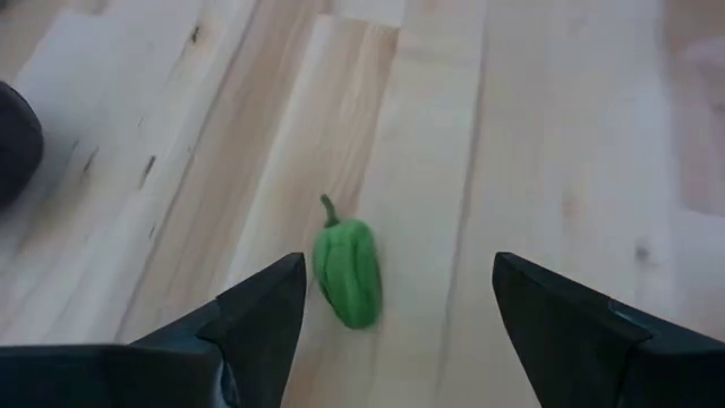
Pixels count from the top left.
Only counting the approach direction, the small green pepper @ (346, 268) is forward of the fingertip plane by 18 mm.
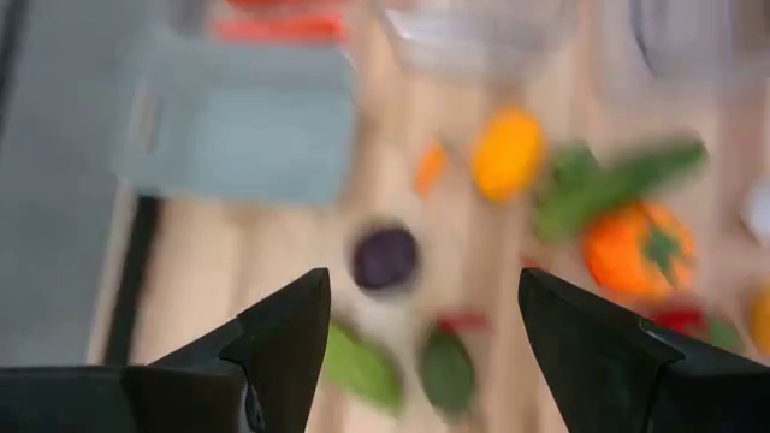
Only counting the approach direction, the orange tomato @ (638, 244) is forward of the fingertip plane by 178 mm.
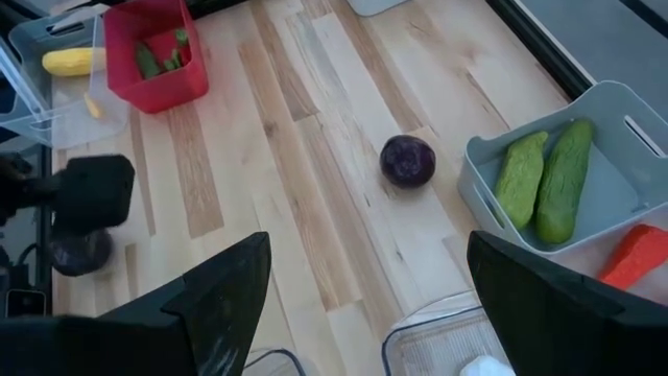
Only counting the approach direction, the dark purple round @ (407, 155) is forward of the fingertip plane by 280 mm.
